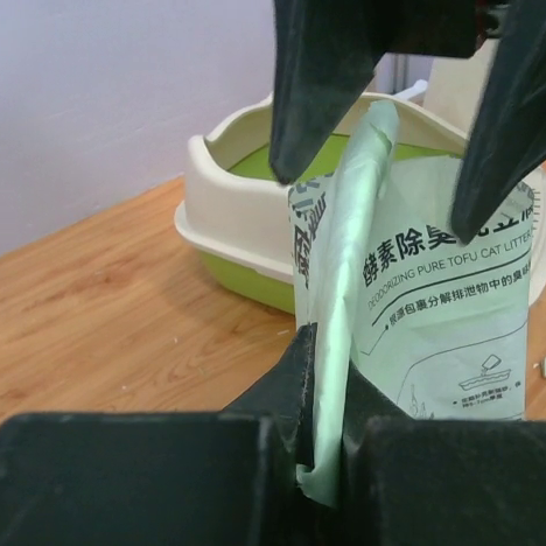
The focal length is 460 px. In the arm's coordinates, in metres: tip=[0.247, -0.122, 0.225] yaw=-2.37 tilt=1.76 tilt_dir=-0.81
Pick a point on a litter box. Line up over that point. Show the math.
Litter box: pixel (222, 176)
Going straight down, the gripper lands: below the picture
Offset right in the picture ~ -0.096 m
Offset up in the picture ~ 0.254 m
Picture right, in the arm's axes = (cos(yaw), sin(yaw)) = (cos(-2.37), sin(-2.37)) = (-0.717, -0.697)
Picture up, in the arm's axes = (-sin(yaw), cos(yaw)) = (0.697, -0.717)
Move = offset right * picture right + offset up * picture up = -0.096 * (-0.717, -0.697) + 0.254 * (0.697, -0.717) = (0.246, -0.115) m
Target = tip + move = (0.247, -0.122) + (0.246, -0.115) = (0.493, -0.237) m
Distance to move = sqrt(0.246**2 + (-0.115)**2) = 0.272 m
Lined up to begin with (within 0.02 m)? 0.272 >= 0.02, so no
